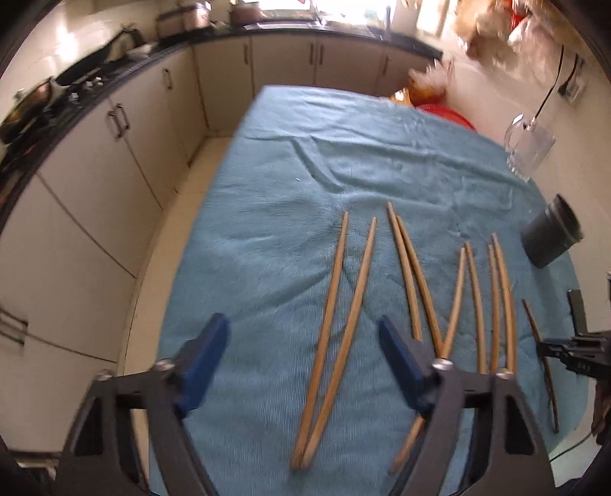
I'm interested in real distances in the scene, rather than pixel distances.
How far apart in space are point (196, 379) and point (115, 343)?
3.311 feet

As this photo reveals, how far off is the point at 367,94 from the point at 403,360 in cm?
151.1

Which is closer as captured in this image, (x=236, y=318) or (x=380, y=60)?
(x=236, y=318)

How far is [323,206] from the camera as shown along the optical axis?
24.4 cm

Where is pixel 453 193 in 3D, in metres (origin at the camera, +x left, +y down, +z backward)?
(-0.216, -0.088, -0.281)

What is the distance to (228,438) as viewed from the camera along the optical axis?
5.11 inches

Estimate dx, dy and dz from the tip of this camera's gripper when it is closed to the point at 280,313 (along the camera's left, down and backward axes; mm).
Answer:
(19, 13, -55)

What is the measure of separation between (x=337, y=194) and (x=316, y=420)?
223 millimetres

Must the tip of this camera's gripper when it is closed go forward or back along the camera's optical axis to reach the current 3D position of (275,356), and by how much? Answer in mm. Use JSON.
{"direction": "forward", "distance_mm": 37}

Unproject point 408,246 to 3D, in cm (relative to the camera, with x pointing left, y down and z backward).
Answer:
(-10.7, -0.8, -22.5)

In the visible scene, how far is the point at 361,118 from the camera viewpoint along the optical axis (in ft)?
1.173

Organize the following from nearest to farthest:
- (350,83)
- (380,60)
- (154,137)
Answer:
(154,137) → (380,60) → (350,83)

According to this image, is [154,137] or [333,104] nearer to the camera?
[333,104]

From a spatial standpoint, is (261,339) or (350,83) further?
(350,83)

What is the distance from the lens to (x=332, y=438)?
0.449ft

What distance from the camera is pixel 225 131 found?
1.450m

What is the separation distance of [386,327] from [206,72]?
5.238ft

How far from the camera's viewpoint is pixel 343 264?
0.697ft

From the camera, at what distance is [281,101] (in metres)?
0.369

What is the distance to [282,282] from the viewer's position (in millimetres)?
199

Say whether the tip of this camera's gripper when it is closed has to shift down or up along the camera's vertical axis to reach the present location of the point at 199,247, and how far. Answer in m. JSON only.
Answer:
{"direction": "up", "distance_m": 0.041}

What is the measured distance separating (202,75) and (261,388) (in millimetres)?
1603

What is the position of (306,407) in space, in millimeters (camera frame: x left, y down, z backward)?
(-2, 113, -147)

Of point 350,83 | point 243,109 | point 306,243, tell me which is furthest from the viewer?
point 243,109

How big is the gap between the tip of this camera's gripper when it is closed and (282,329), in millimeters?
57

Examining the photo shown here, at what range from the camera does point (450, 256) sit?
0.227 metres

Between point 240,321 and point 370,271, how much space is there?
124 mm
